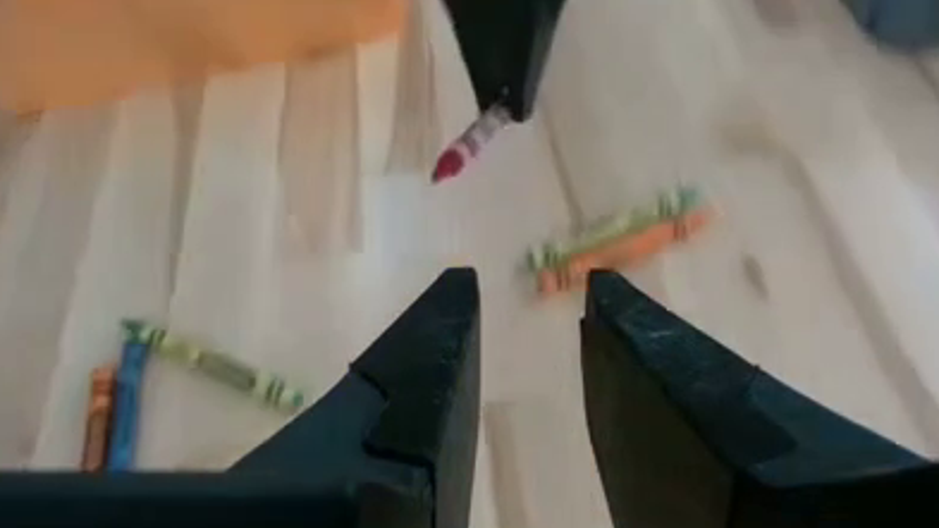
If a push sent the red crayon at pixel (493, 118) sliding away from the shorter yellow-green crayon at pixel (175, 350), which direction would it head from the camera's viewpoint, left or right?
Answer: Right.
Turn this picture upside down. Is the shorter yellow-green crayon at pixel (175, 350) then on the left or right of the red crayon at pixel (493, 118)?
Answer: Right.
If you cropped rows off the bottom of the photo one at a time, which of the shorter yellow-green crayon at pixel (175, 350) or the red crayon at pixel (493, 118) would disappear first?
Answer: The shorter yellow-green crayon.
